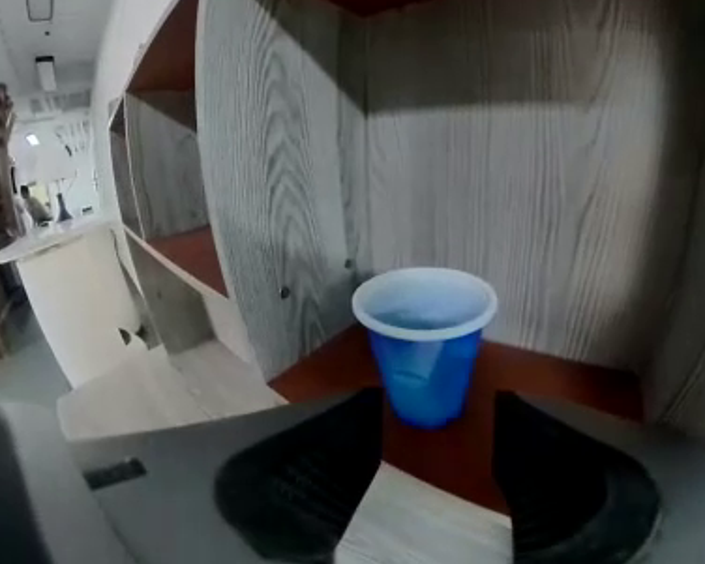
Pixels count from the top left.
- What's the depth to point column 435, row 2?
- Close to 14.2 cm.
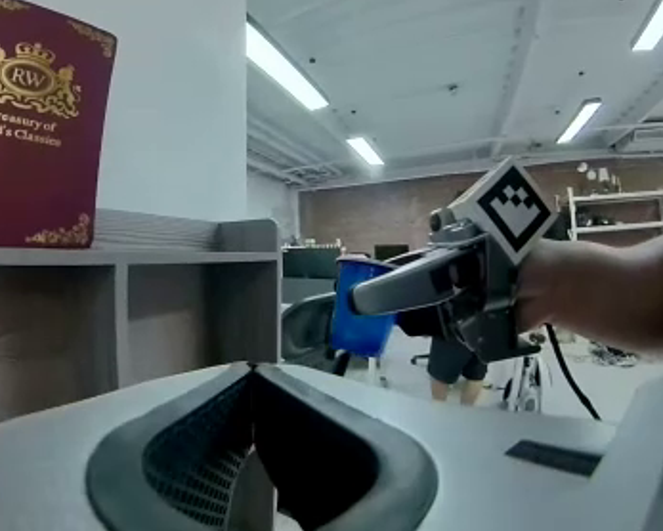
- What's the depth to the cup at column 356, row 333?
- Close to 24.8 cm.
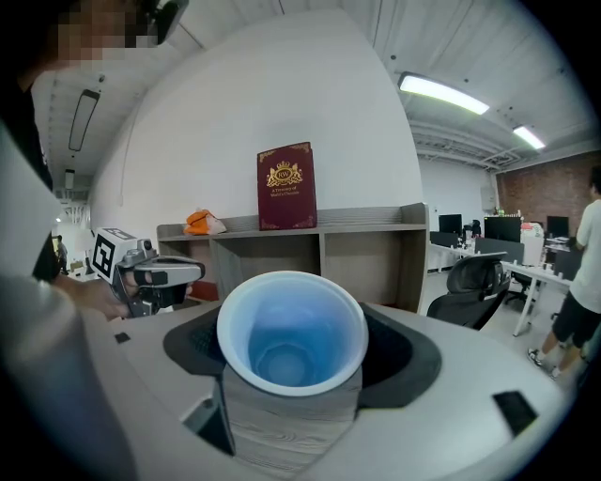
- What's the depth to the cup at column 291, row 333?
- Close to 10.2 cm.
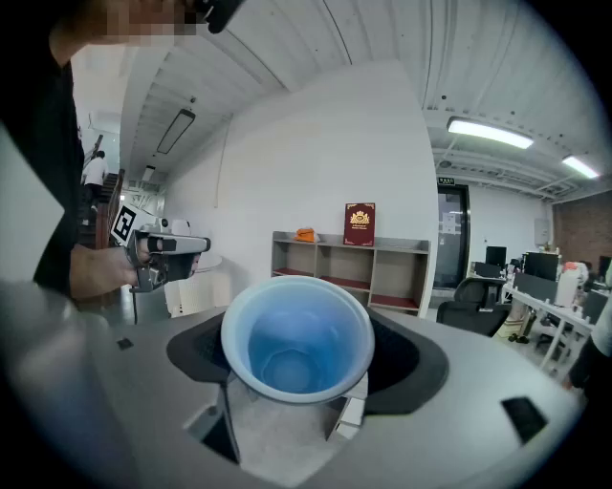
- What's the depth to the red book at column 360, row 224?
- Close to 72.1 cm.
